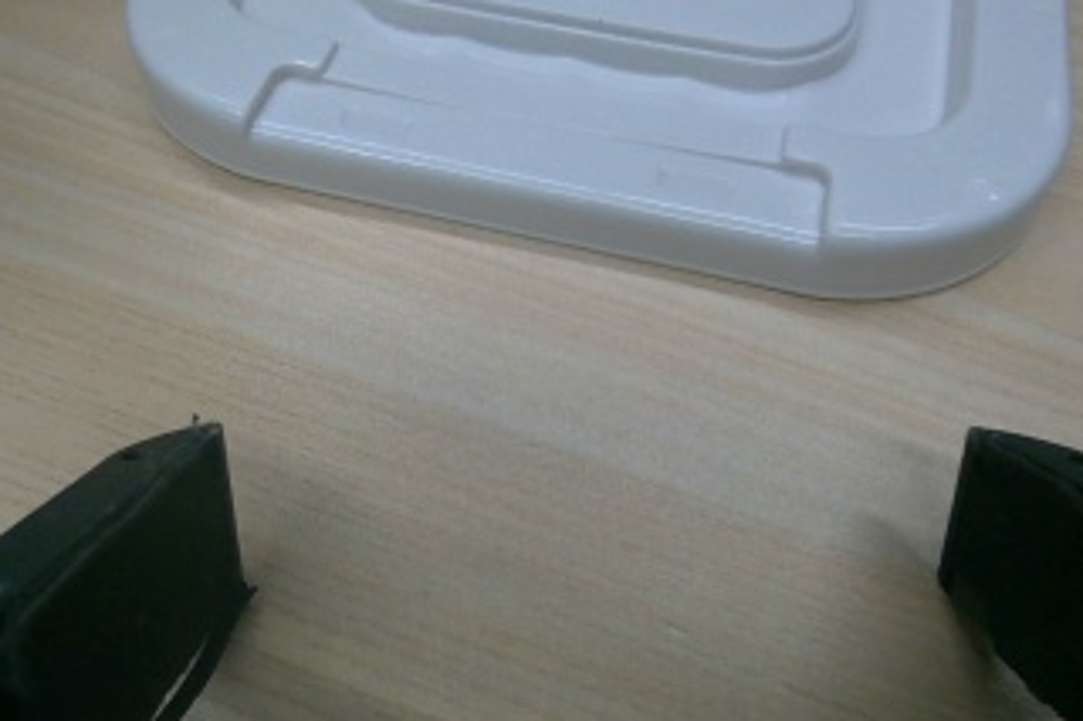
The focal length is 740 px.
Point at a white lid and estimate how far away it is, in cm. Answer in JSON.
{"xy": [621, 113], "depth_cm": 12.8}
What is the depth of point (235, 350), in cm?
11.3
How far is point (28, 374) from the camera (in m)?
0.112
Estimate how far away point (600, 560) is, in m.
0.098
